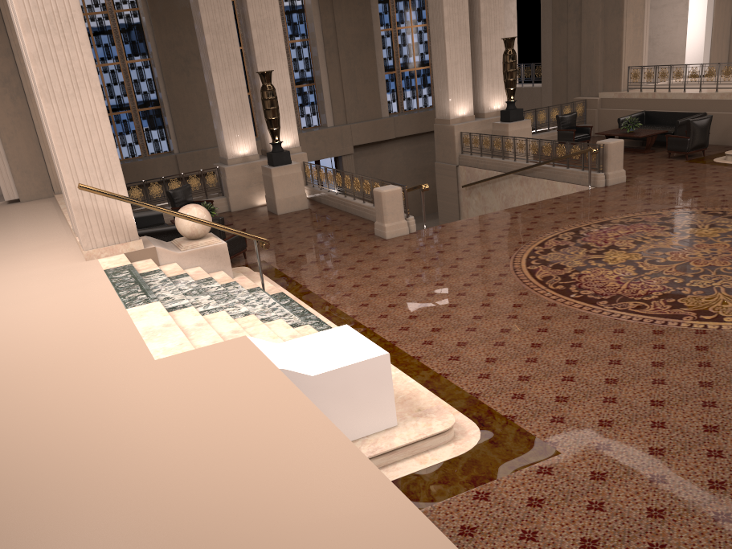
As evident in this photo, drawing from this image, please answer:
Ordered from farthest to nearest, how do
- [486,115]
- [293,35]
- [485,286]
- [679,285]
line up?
[293,35] → [486,115] → [485,286] → [679,285]

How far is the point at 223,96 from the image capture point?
1583 centimetres

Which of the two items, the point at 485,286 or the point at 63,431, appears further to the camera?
the point at 485,286

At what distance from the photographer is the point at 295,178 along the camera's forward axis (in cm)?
1522

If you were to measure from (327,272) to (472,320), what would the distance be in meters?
3.14

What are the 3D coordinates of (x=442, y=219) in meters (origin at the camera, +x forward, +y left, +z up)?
(19.54, -2.06, 1.45)

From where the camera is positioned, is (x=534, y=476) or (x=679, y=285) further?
(x=679, y=285)

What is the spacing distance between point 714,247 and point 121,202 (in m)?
7.88

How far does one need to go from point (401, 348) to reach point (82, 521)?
4569 millimetres

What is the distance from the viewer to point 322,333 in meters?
6.16

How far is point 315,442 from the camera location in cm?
408

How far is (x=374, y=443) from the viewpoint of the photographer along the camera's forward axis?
5558mm

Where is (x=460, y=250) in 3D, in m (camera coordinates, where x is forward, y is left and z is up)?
(11.08, -1.45, 0.36)

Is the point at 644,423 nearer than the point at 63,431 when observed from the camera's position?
No

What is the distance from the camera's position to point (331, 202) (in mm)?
15338

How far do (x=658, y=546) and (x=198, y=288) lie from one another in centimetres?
574

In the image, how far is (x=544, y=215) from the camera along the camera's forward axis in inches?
495

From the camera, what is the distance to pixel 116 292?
24.9 ft

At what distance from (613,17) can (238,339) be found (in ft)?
56.1

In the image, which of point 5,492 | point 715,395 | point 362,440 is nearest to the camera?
point 5,492

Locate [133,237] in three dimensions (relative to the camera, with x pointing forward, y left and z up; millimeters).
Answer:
(9302, 3014, 471)

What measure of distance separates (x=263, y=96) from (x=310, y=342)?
32.5 feet

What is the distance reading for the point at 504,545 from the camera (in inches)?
174
